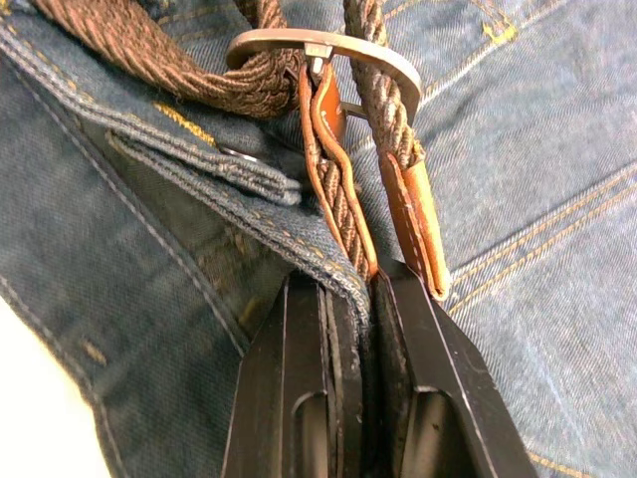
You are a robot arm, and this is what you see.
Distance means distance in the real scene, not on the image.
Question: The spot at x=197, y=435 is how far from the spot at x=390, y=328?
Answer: 0.060 m

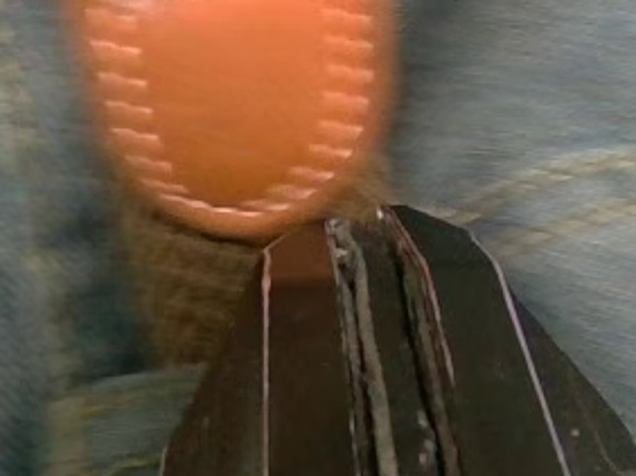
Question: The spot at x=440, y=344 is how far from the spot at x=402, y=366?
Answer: 0.003 m

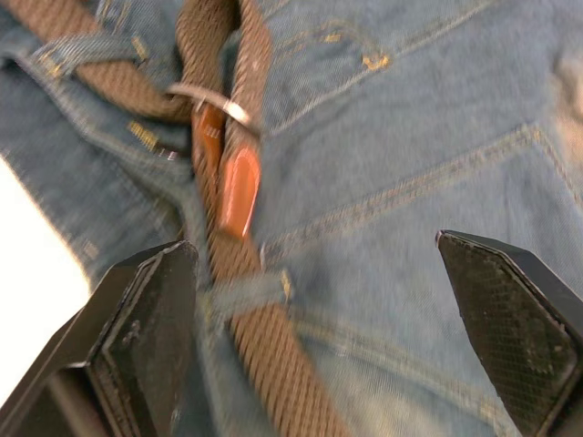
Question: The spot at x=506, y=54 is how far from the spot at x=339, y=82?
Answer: 0.121 m

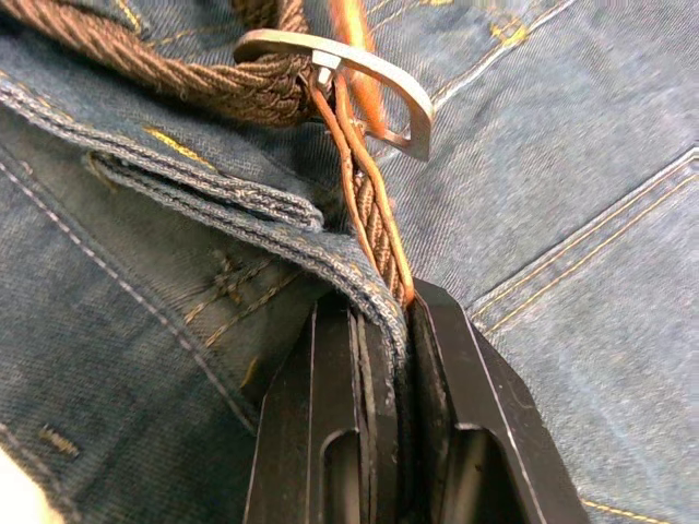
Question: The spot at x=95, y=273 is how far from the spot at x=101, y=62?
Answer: 0.046 m

